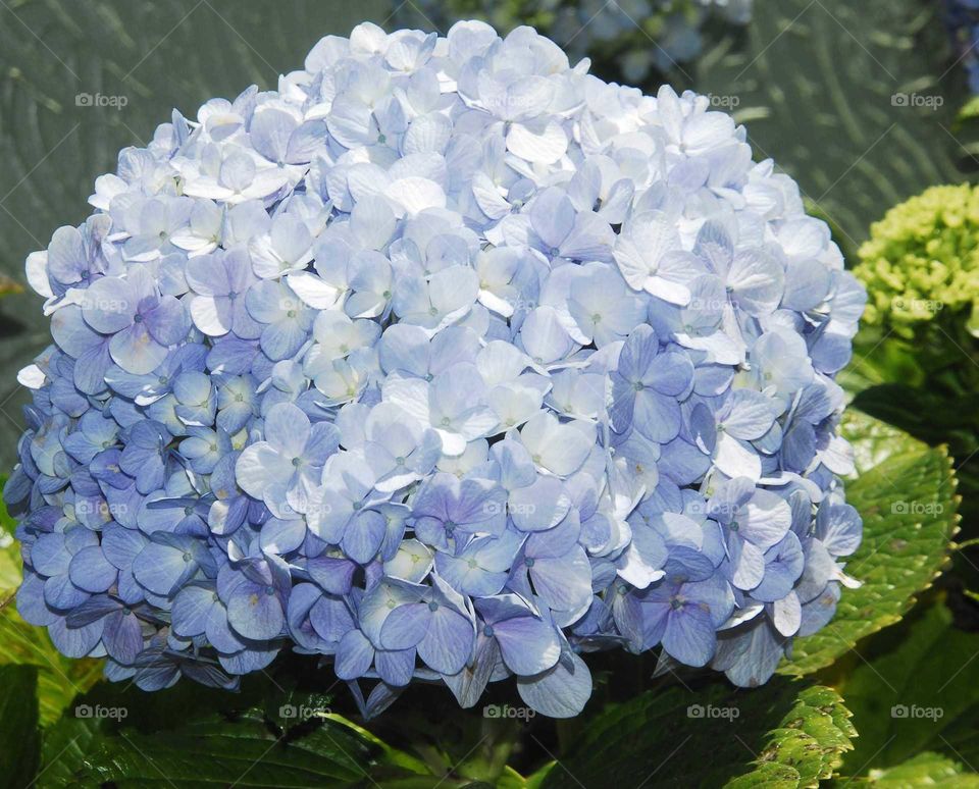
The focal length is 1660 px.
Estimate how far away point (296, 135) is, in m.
0.348
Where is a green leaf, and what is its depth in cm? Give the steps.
Pixel: (889, 538)
Endpoints: (828, 665), (920, 442)
Size in the image = √((920 − 828)² + (665 − 442)²) = 241 px
True size ≈ 6.0 cm
Depth = focal length × true size ÷ size in the image = 1660 × 6.0 ÷ 241 = 41.3 cm
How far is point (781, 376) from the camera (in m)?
0.332
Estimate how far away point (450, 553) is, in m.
0.303
